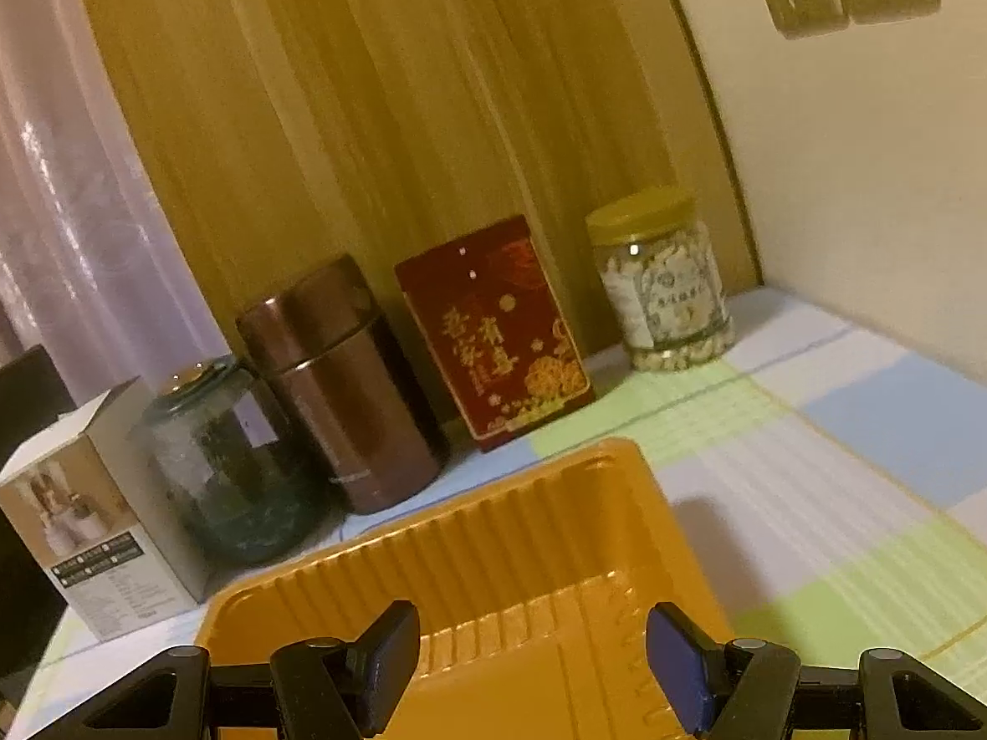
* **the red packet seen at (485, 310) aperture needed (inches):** 4.1
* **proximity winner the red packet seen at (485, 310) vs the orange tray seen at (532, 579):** orange tray
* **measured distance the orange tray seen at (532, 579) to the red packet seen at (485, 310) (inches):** 8.6
